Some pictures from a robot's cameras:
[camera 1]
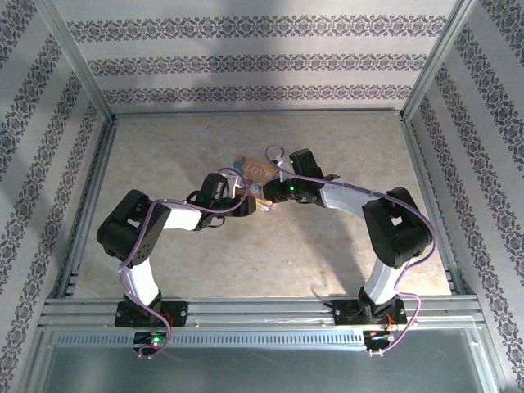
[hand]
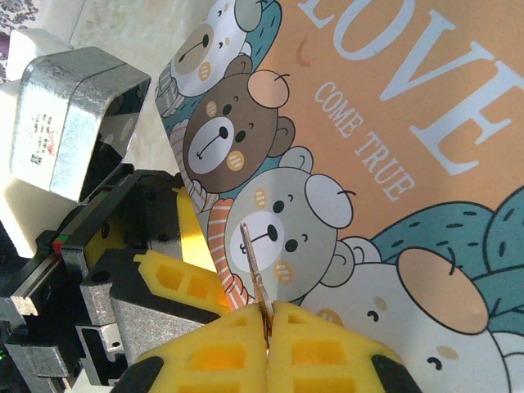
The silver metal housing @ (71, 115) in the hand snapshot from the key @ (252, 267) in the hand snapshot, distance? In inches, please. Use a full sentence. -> The silver metal housing @ (71, 115) in the hand snapshot and the key @ (252, 267) in the hand snapshot sit about 2.7 in from each other.
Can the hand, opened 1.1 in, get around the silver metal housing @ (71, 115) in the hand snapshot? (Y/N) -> N
